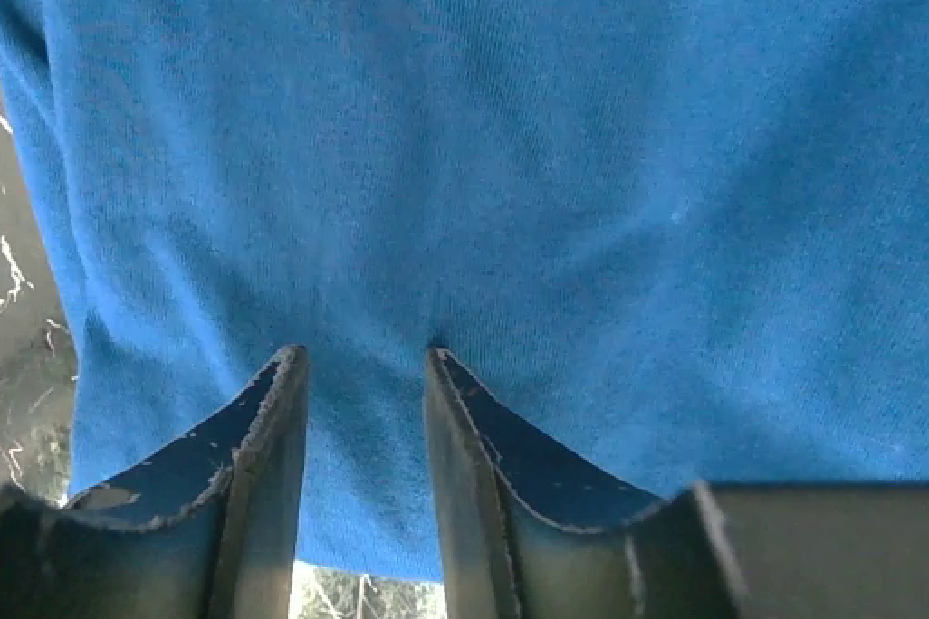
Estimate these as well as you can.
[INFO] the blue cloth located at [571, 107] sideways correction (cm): 4 to the right
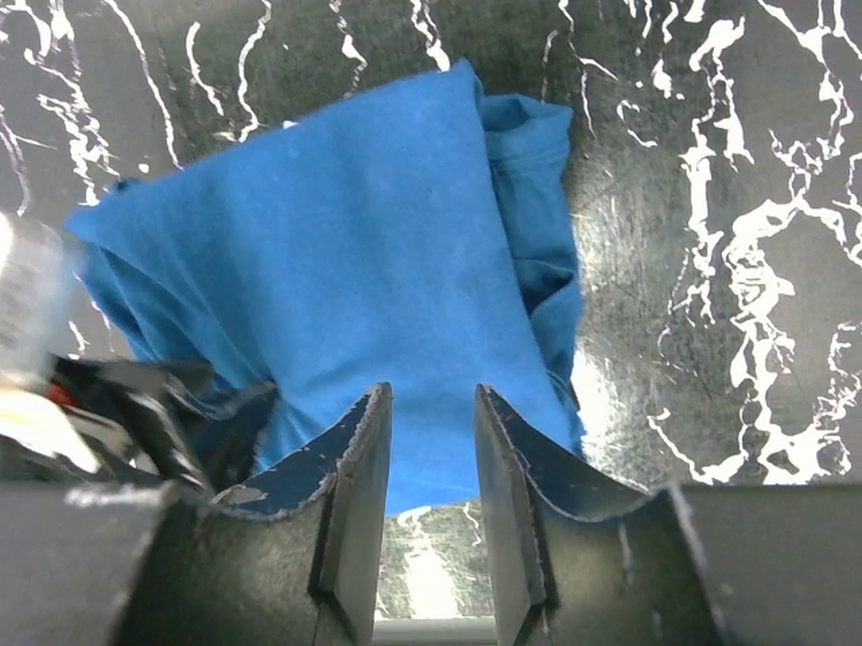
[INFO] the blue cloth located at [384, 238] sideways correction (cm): 2 to the left
